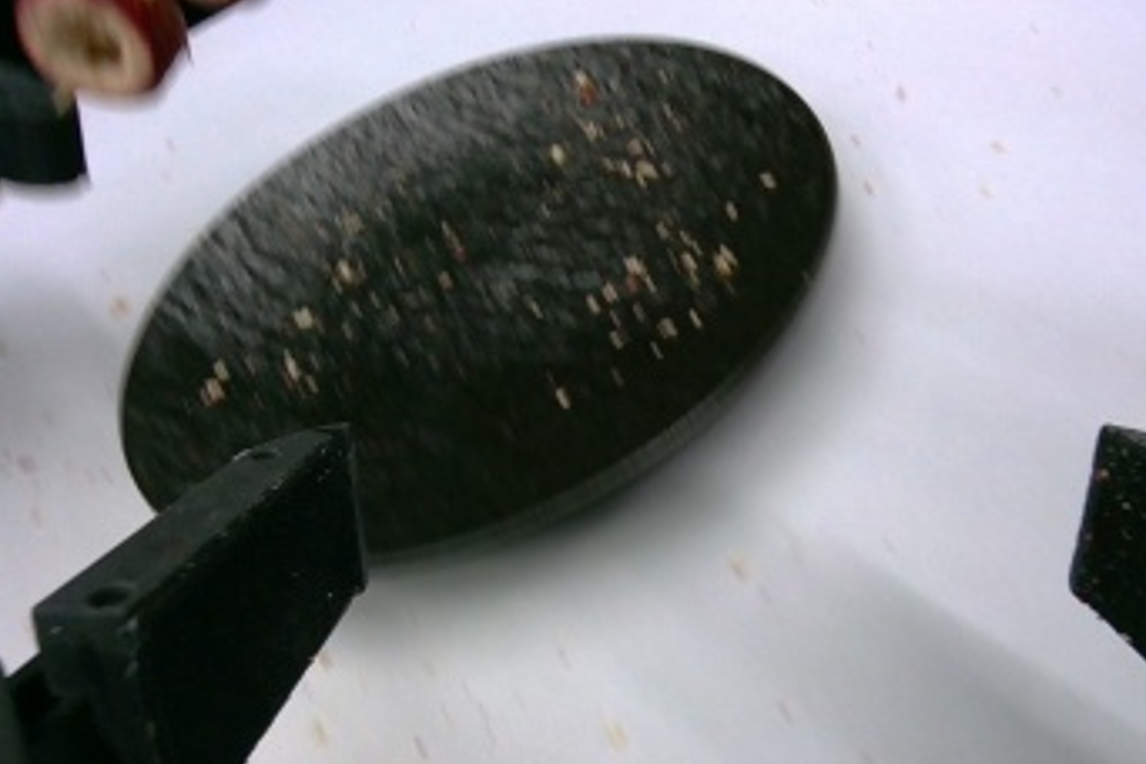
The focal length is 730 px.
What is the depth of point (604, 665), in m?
0.14
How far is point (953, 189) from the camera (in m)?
0.20
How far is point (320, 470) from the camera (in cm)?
8.1
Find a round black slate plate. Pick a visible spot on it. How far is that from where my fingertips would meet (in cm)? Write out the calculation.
Where the fingertips would meet: at (705, 423), depth ~ 11.2 cm
Round black slate plate: at (500, 283), depth ~ 21.2 cm
Ahead = object depth - fingertip depth = 21.2 - 11.2 = 10.0 cm
Right of the fingertips ~ -5.2 cm
Down from the fingertips ~ -3.5 cm
Total distance = sqrt(ahead**2 + right**2 + down**2) = sqrt(10.0**2 + (-5.2)**2 + (-3.5)**2) = 11.8 cm
